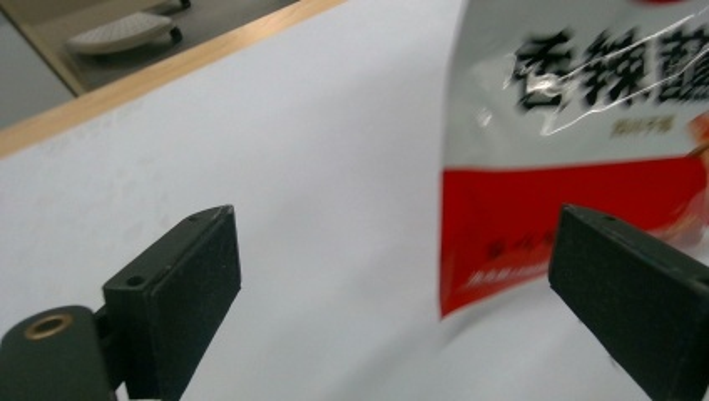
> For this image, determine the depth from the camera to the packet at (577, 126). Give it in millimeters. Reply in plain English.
The camera sees the packet at (577, 126) at a depth of 134 mm.
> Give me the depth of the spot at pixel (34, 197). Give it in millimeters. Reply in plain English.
The range from the camera to the spot at pixel (34, 197) is 268 mm.
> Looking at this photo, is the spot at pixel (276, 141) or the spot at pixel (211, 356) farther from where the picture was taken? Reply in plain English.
From the camera's viewpoint, the farther of the spot at pixel (276, 141) and the spot at pixel (211, 356) is the spot at pixel (276, 141).
